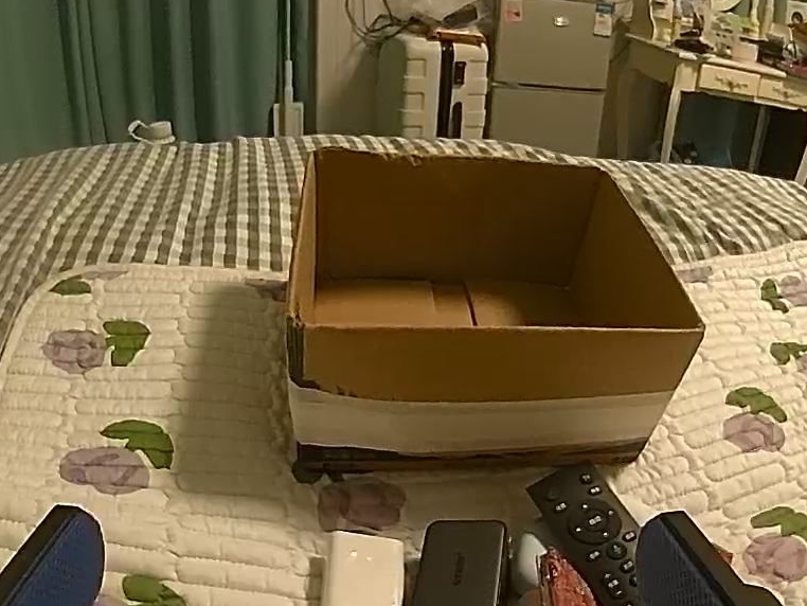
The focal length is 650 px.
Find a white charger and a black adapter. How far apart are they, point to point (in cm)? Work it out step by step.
White charger: at (363, 589), depth ~ 29.5 cm
Black adapter: at (462, 589), depth ~ 28.7 cm
Offset across the image ~ 4.6 cm
Depth offset = 29.5 - 28.7 = 0.8 cm
Total distance = sqrt(offset across the image**2 + depth offset**2) = sqrt(4.6**2 + 0.8**2) = 4.7 cm
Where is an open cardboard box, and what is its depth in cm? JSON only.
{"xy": [486, 362], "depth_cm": 31.1}
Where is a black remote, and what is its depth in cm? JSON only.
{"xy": [590, 524], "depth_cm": 31.3}
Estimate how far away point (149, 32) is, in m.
2.116
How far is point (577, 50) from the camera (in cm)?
189.0
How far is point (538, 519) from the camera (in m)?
0.357
